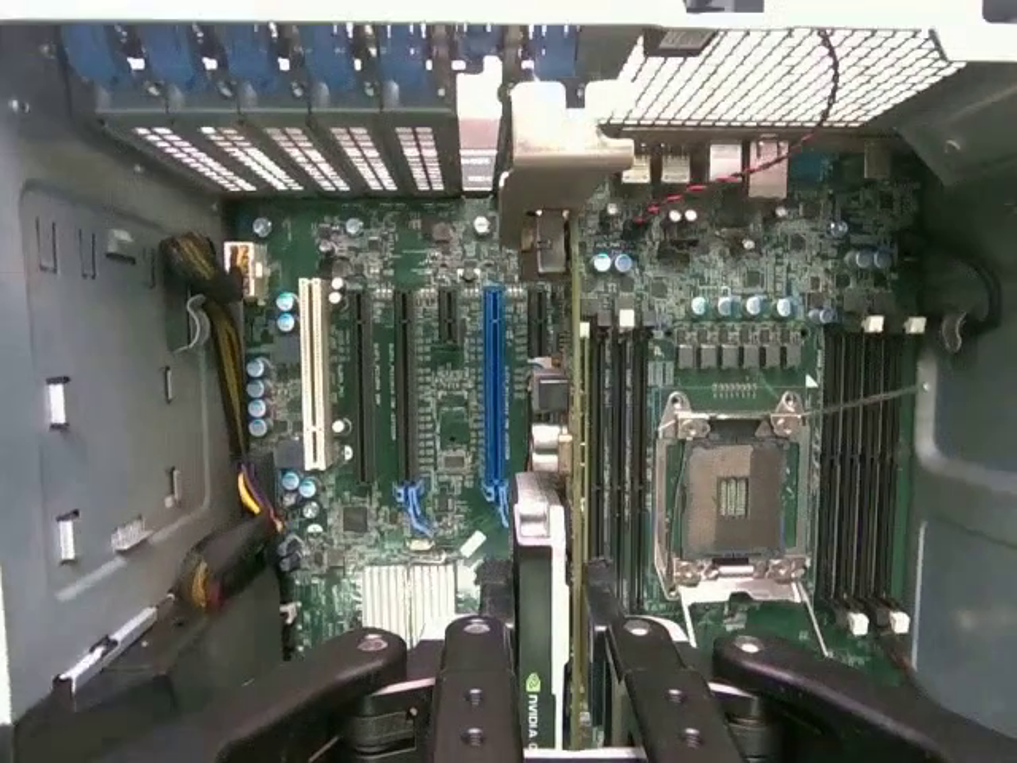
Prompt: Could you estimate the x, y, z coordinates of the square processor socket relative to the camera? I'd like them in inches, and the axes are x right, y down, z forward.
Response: 4.2, 2.0, 12.0

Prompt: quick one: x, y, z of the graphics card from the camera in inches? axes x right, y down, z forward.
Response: 0.3, 1.4, 5.3

